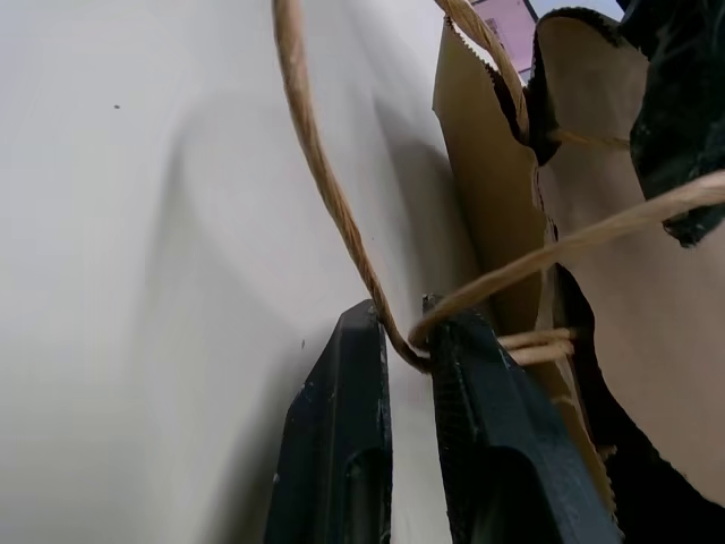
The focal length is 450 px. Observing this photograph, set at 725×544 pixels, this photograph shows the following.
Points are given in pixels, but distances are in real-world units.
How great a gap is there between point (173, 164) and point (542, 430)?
91 mm

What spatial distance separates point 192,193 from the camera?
103 mm

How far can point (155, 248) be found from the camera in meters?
0.090

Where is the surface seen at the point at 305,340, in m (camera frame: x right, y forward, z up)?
(-0.013, 0.112, -0.017)

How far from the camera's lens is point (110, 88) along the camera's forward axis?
9.7 cm

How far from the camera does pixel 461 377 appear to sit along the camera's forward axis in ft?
0.225

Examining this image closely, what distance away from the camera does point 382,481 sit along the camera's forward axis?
0.063 meters

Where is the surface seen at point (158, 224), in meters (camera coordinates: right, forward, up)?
(-0.041, 0.092, 0.009)

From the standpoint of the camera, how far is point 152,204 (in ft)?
0.306

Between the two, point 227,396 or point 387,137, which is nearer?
point 227,396

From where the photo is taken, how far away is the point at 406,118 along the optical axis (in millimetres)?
267

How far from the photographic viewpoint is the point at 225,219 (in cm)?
10.8

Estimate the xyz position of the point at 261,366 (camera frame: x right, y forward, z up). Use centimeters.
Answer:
(-2.1, 9.8, -2.1)

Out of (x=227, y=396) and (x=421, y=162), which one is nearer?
(x=227, y=396)

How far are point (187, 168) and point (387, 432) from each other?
7.6 centimetres

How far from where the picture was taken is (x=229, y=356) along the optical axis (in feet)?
0.304

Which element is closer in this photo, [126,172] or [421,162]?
[126,172]

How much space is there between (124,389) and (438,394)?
2.08 inches

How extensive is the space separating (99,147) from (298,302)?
2.19 inches

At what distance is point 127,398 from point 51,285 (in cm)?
2.2
